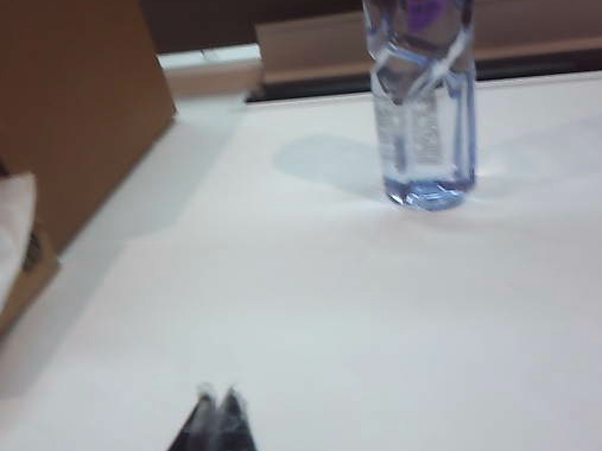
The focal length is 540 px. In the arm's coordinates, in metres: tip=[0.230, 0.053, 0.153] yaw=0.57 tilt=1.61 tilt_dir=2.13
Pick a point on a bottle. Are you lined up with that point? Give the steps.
Bottle: at (423, 86)
Going straight down, the gripper lands: below the image
Error right in the image ≈ 0.087 m
Error up in the image ≈ 0.245 m
Image right, in the arm's axes = (cos(yaw), sin(yaw)) = (cos(0.57), sin(0.57)) = (0.842, 0.540)
Image up, in the arm's axes = (-sin(yaw), cos(yaw)) = (-0.540, 0.842)
Move = error right × image right + error up × image up = 0.087 × (0.842, 0.540) + 0.245 × (-0.540, 0.842) = (-0.059, 0.253) m
Target = tip + move = (0.230, 0.053) + (-0.059, 0.253) = (0.171, 0.306) m
Distance to move = √((-0.059)² + 0.253²) = 0.260 m
Lined up (within 0.02 m)? 0.260 ≥ 0.02, so no
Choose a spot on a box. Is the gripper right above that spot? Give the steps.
Box: at (30, 74)
Going straight down, the gripper lands: below the image
Error right in the image ≈ -0.168 m
Error up in the image ≈ 0.299 m
Image right, in the arm's axes = (cos(yaw), sin(yaw)) = (cos(0.57), sin(0.57)) = (0.842, 0.540)
Image up, in the arm's axes = (-sin(yaw), cos(yaw)) = (-0.540, 0.842)
Move = error right × image right + error up × image up = -0.168 × (0.842, 0.540) + 0.299 × (-0.540, 0.842) = (-0.303, 0.161) m
Target = tip + move = (0.230, 0.053) + (-0.303, 0.161) = (-0.073, 0.214) m
Distance to move = √((-0.303)² + 0.161²) = 0.343 m
Lined up (within 0.02 m)? 0.343 ≥ 0.02, so no
